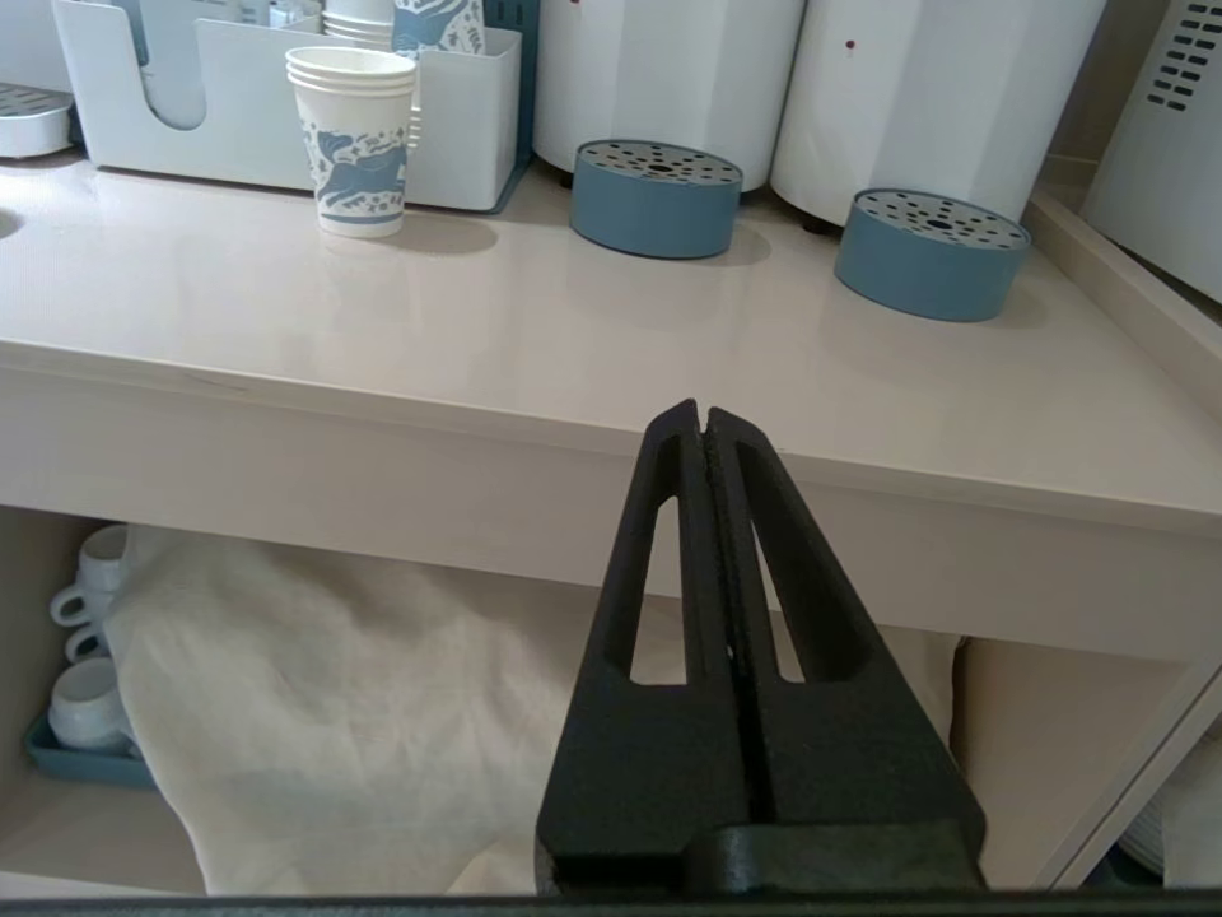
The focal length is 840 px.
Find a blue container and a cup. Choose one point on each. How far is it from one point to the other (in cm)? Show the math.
Blue container: pixel (932, 252), depth ≈ 52.0 cm
Cup: pixel (350, 80), depth ≈ 47.1 cm
Difference across the image ≈ 35.8 cm
Depth difference = 52.0 − 47.1 = 4.9 cm
Total distance = √(difference across the image² + depth difference²) = √(35.8² + 4.9²) = 36.1 cm
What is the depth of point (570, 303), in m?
0.488
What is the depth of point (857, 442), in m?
0.394
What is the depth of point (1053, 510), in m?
0.386
